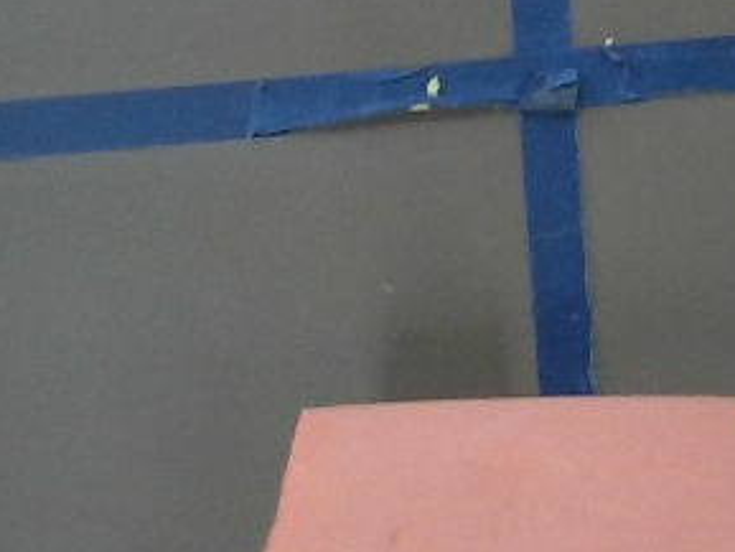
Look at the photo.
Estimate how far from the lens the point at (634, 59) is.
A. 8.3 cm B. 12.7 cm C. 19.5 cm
C.

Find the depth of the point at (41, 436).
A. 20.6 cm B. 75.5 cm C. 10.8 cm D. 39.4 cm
A.

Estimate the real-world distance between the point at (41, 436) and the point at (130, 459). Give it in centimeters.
1.6 cm

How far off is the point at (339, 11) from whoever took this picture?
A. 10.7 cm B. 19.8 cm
B.

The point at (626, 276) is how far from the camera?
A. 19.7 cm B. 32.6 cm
A.

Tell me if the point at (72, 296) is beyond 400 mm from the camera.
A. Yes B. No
B.

